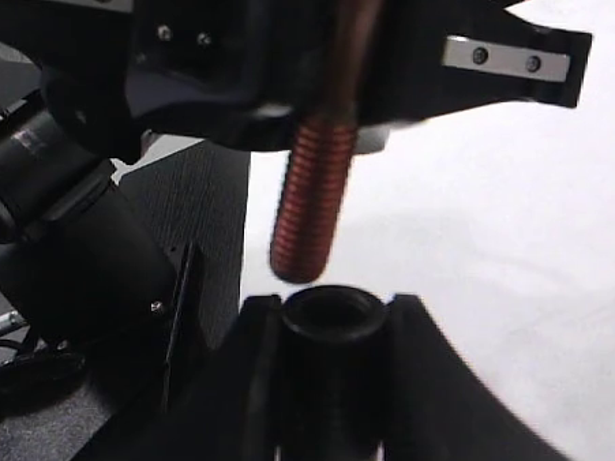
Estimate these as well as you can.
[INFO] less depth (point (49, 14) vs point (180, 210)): point (49, 14)
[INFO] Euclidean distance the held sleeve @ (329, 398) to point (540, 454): 3.6cm
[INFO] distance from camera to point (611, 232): 34.0cm
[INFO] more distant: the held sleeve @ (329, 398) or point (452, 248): point (452, 248)
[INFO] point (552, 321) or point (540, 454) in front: point (540, 454)
